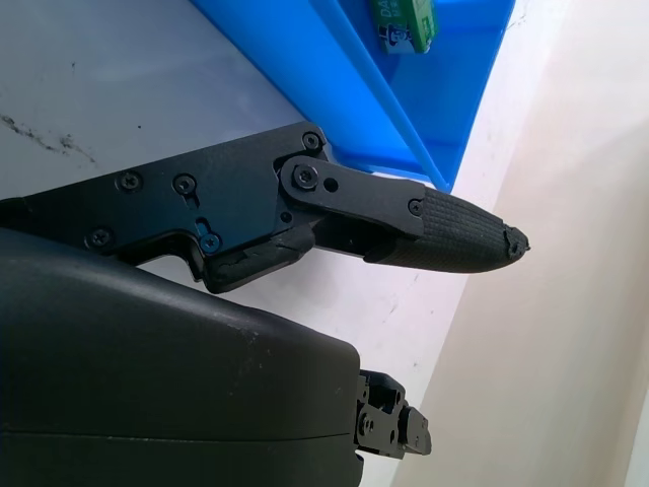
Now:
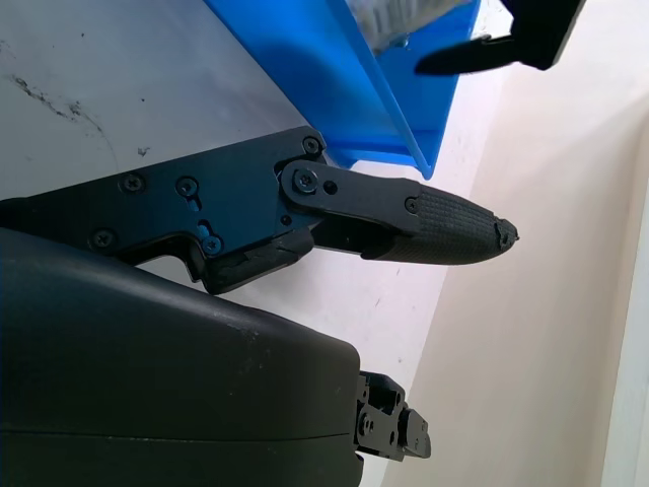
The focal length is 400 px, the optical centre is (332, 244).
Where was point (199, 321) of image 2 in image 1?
on the gripper
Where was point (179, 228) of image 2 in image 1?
on the gripper
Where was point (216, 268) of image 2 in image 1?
on the gripper
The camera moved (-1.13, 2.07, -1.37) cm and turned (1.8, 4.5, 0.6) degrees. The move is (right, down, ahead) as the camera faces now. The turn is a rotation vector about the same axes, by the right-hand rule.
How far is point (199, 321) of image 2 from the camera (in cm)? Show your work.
In image 1: it moves with the camera, so can't triangulate
Estimated depth ≈ 6.0 cm
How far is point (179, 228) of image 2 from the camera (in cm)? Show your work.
In image 1: it moves with the camera, so can't triangulate
Estimated depth ≈ 7.2 cm
